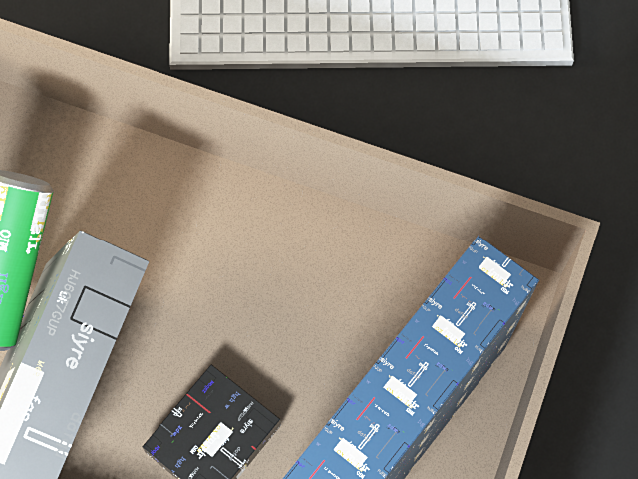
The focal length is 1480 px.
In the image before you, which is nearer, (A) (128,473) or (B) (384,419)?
(B) (384,419)

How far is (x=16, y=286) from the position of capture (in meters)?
1.14

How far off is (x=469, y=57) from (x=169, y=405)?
40.3 cm

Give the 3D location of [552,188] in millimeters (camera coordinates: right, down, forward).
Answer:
(203, -45, 1288)

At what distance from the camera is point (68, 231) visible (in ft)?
4.16

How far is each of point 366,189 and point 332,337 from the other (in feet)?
0.42

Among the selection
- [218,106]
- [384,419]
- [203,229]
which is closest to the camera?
[384,419]

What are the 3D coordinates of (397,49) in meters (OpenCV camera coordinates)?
(0.069, -0.168, 1.310)

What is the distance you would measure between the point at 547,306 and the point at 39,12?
524mm

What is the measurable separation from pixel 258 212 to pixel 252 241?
0.03 m

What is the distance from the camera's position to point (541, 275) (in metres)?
1.26

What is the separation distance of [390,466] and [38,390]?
26.2 centimetres

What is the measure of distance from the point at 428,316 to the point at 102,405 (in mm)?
322

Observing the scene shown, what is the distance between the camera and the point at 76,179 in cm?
128.4

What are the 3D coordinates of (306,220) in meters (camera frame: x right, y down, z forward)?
(-0.011, -0.017, 1.274)

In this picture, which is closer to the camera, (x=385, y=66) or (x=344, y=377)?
(x=344, y=377)

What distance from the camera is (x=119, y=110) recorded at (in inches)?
50.22

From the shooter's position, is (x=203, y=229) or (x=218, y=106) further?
(x=203, y=229)

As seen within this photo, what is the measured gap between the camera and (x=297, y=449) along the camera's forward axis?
1210 mm

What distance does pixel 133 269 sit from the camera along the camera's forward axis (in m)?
1.11

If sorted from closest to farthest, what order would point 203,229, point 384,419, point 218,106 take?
point 384,419 → point 218,106 → point 203,229

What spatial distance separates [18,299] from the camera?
1.14 m

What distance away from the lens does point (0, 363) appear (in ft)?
4.04
